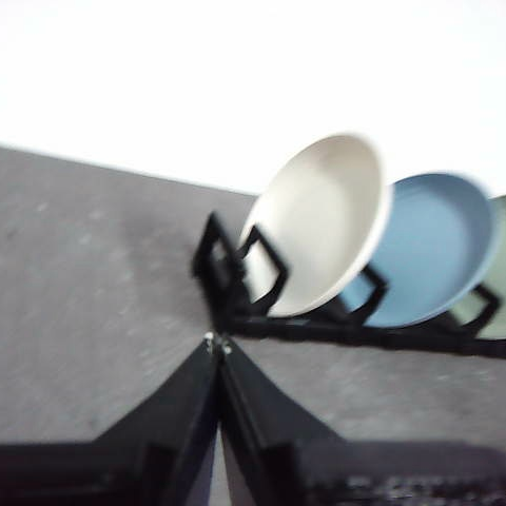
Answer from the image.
How far do I shift left or right to line up with the rack at x=336, y=322? A rough figure will do. Say it as you would aloud.
Answer: Thirteen centimetres to the right.
The rack at x=336, y=322 — how far ahead of the fingertips along the approach axis? A rough figure will do. Say it as you would aloud.
Answer: Thirty-five centimetres.
